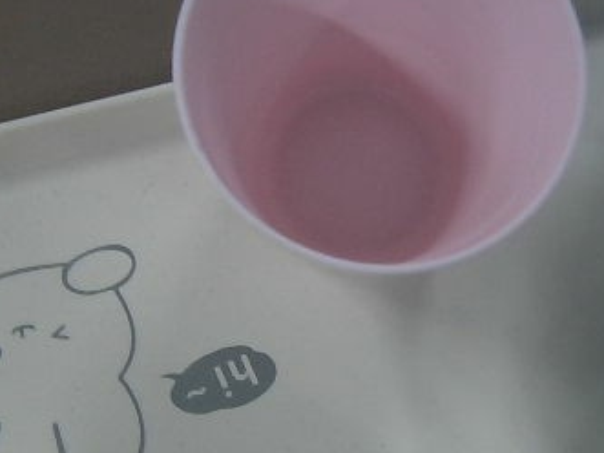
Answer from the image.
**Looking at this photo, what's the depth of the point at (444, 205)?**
0.229 metres

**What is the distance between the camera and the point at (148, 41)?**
0.249 metres

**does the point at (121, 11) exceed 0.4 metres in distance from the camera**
no

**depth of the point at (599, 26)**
0.246 metres

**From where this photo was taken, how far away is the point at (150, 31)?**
0.250 metres

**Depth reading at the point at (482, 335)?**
0.232 metres

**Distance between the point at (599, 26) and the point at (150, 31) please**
0.130 metres

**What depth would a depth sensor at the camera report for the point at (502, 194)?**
0.185 metres

